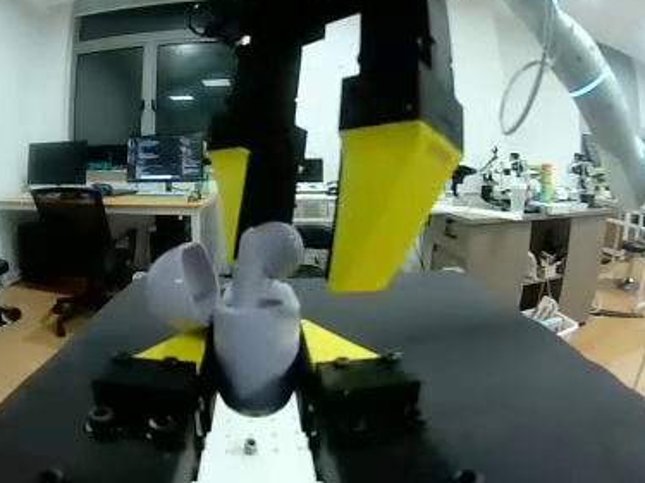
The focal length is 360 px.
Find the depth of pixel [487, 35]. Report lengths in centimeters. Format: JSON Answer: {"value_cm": 252.2}
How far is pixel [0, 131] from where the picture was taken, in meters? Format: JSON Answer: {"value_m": 1.782}
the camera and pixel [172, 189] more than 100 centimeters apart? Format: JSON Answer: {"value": true}
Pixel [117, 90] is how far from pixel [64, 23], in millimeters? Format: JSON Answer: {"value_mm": 913}
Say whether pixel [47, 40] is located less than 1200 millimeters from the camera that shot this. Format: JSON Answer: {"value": false}
